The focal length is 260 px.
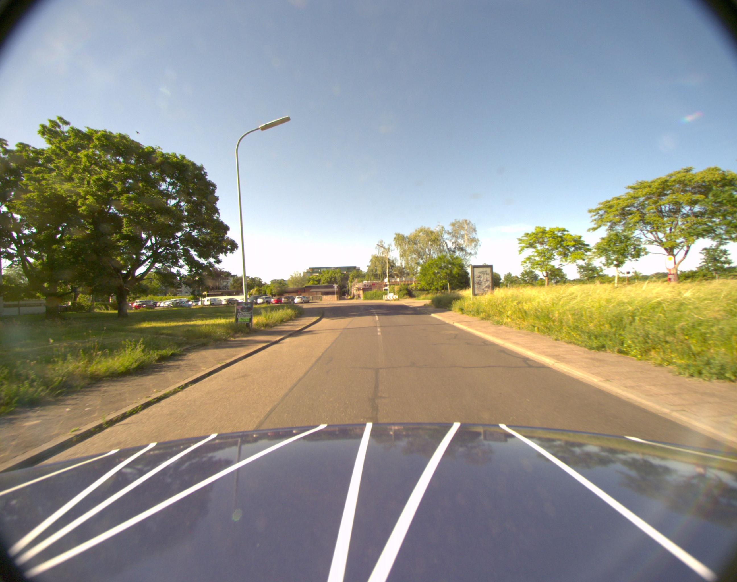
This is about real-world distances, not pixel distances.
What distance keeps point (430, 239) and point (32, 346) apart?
41.5m

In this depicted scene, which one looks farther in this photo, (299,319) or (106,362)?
(299,319)

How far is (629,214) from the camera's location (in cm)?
2920

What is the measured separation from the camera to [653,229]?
89.8ft

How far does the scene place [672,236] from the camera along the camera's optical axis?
22.2 metres

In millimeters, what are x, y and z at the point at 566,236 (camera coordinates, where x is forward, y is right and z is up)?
(37672, 28600, 8376)

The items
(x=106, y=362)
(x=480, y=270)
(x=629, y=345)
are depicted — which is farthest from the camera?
(x=480, y=270)

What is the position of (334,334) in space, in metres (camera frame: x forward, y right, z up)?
(10.70, -1.48, -1.66)

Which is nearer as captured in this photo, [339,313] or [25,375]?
[25,375]

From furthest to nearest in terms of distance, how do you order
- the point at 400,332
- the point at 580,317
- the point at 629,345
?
the point at 400,332 > the point at 580,317 > the point at 629,345

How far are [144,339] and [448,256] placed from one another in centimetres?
4128

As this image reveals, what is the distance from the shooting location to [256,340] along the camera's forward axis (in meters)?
9.68

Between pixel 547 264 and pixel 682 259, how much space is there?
1606 cm

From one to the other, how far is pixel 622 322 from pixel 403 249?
1550 inches

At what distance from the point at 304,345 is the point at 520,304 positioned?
32.4 ft

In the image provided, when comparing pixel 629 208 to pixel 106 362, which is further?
pixel 629 208

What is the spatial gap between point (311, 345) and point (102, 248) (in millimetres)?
21760

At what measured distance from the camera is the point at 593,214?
2844 centimetres

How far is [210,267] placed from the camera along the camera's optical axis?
20.1 metres

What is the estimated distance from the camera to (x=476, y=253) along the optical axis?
4522 cm

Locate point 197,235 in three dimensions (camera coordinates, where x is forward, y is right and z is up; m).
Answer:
(22.61, -15.07, 5.07)

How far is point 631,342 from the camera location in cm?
529

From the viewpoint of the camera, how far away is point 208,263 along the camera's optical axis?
20.1 m
